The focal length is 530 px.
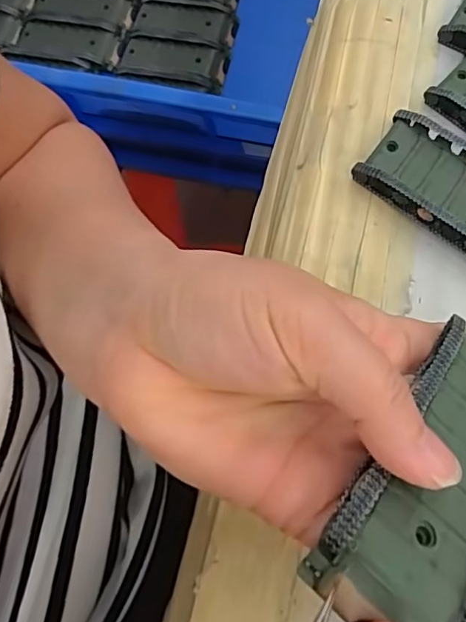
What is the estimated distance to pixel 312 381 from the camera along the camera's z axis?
152 millimetres

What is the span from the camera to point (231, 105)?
385 mm

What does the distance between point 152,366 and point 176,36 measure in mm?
402

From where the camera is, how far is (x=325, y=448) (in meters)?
0.175

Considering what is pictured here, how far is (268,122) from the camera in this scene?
0.383 metres

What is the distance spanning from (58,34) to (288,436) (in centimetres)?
47.8

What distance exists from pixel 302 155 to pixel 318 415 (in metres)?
0.132

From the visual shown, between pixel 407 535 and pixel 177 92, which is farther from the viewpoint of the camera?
pixel 177 92

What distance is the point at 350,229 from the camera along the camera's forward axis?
24.1 centimetres

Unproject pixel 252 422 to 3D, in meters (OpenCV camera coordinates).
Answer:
(0.008, 0.030, 0.172)

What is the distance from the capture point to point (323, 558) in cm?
16.0

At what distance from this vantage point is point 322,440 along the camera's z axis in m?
0.175

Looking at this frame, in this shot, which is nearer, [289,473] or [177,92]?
[289,473]

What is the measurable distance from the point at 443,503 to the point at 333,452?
1.32 inches

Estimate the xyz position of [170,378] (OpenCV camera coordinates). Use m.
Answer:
(-0.016, 0.017, 0.170)

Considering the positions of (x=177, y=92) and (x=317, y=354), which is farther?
(x=177, y=92)

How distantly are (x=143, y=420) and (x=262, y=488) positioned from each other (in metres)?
0.039

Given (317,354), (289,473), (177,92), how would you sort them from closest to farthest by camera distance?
(317,354) → (289,473) → (177,92)

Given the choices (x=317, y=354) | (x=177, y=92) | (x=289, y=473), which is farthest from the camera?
(x=177, y=92)

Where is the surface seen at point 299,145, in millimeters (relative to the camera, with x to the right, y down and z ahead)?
(34, -84, 256)

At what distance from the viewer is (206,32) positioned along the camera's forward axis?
0.468m

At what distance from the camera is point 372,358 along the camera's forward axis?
0.149 m

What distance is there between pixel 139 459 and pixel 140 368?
212 millimetres
